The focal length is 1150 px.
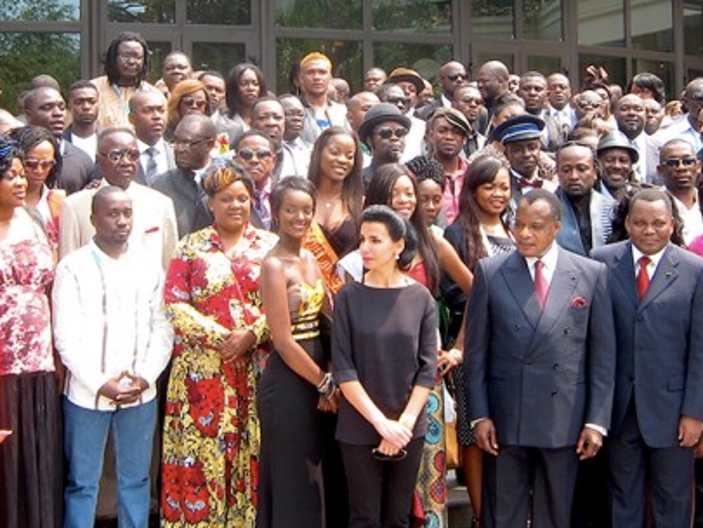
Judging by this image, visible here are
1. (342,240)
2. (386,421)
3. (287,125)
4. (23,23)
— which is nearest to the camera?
(386,421)

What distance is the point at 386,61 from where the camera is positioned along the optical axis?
14.0 metres

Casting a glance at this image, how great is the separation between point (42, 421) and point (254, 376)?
1.00 metres

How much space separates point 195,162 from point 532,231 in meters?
2.00

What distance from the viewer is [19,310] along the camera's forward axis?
514 centimetres

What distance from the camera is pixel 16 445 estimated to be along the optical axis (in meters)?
5.18

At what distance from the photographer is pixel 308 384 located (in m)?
5.00

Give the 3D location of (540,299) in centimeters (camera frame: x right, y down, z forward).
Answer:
(85, 16, 527)

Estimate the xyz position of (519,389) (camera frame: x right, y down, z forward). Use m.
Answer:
(0.75, 0.56, 5.21)

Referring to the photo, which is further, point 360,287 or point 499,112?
point 499,112

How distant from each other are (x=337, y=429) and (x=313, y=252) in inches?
34.5

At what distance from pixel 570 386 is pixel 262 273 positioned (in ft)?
4.80

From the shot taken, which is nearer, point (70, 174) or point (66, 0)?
point (70, 174)

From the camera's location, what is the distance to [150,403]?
5453mm

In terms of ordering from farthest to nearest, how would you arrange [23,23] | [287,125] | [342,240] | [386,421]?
1. [23,23]
2. [287,125]
3. [342,240]
4. [386,421]

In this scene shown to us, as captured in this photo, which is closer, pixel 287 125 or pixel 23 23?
pixel 287 125

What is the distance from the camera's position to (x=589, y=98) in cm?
1013

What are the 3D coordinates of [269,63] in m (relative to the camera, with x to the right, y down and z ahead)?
(-0.94, -2.30, 13.25)

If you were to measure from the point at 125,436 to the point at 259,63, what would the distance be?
8429 millimetres

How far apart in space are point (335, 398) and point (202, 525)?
106cm

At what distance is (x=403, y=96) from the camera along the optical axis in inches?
372

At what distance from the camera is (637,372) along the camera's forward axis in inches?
213

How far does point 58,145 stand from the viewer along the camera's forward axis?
6.16 metres
